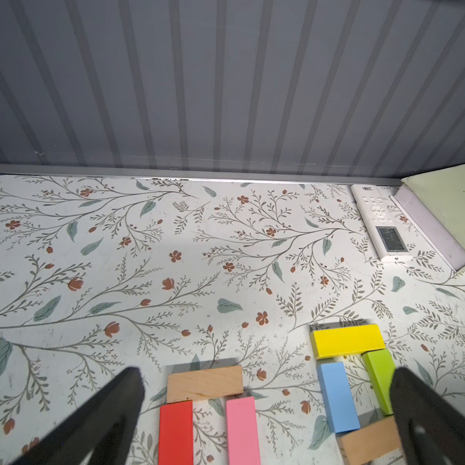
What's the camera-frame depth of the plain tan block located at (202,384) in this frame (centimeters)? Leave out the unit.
26.4

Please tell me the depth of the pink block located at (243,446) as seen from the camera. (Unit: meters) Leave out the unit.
0.241

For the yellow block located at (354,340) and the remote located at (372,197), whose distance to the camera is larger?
remote

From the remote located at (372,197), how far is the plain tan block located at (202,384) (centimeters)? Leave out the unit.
39.6

